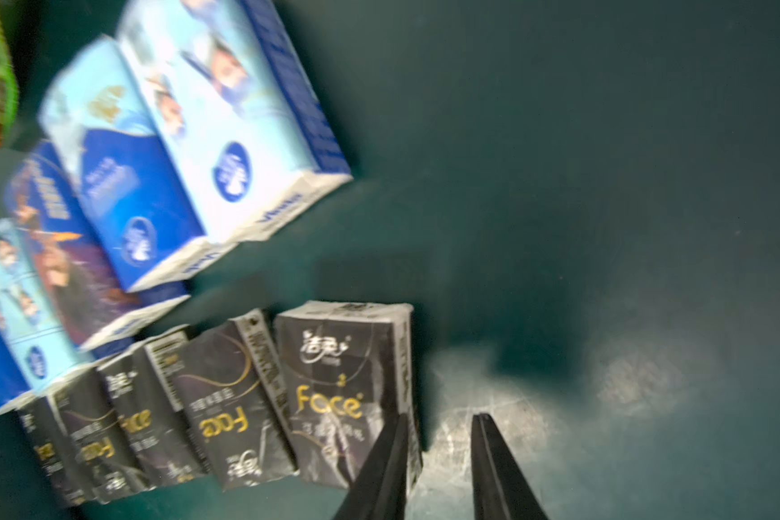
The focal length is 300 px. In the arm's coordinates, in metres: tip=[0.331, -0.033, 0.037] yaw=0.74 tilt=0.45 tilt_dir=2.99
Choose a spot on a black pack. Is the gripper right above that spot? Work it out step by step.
Black pack: at (154, 425)
Spot straight below the gripper: (446, 397)
Error right in the image: about -0.128 m
Error up in the image: about -0.021 m
Image right, in the arm's axes = (cos(yaw), sin(yaw)) = (cos(0.74), sin(0.74)) = (0.738, 0.674)
Image up, in the arm's axes = (-sin(yaw), cos(yaw)) = (-0.674, 0.738)
Move = error right * image right + error up * image up = -0.128 * (0.738, 0.674) + (-0.021) * (-0.674, 0.738) = (-0.080, -0.102) m
New position = tip + move = (0.331, -0.033) + (-0.080, -0.102) = (0.251, -0.135) m
Distance to move = sqrt((-0.080)^2 + (-0.102)^2) = 0.130 m
Lined up (within 0.02 m)? 0.130 >= 0.02, so no
